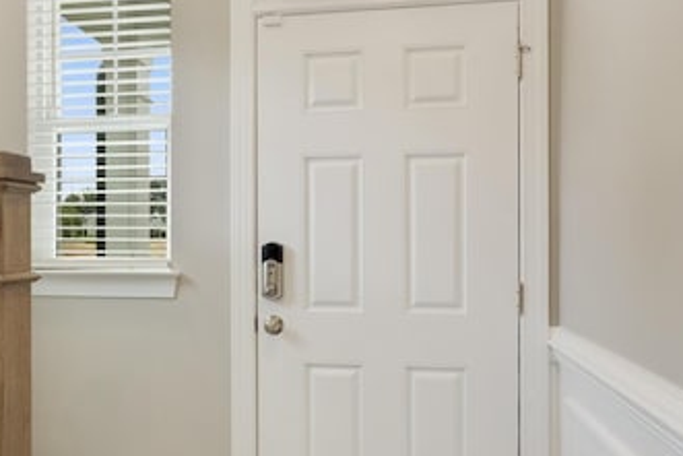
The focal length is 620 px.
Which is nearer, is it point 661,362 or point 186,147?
point 661,362

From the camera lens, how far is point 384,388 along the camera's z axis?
2.19m

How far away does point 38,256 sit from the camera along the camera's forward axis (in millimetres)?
2369

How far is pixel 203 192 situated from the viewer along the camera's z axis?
2.30 metres

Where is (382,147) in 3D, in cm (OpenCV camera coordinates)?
(14, -28, 221)

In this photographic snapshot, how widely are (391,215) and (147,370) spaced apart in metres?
1.10

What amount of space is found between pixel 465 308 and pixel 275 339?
69 centimetres

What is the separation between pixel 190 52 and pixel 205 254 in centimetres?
76

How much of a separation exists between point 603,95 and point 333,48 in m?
0.95

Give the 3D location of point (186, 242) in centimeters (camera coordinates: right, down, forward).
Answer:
(-59, 6, 231)

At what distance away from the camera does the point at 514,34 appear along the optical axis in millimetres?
2174

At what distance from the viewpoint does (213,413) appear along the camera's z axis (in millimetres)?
2280

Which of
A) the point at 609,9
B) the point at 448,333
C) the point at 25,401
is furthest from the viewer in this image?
the point at 448,333

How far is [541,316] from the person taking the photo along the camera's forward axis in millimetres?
2134

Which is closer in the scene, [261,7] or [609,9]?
[609,9]

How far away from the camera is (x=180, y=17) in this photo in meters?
2.33

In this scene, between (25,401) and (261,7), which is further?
(261,7)

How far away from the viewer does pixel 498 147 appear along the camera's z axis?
2.17 m

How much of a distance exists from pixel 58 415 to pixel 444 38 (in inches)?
79.9

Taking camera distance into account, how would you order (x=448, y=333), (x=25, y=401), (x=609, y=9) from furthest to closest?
(x=448, y=333)
(x=609, y=9)
(x=25, y=401)

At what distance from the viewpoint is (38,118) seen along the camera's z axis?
2403 millimetres

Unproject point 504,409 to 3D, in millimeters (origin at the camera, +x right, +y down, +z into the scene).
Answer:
(561, 632, 2145)

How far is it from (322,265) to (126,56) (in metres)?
1.11
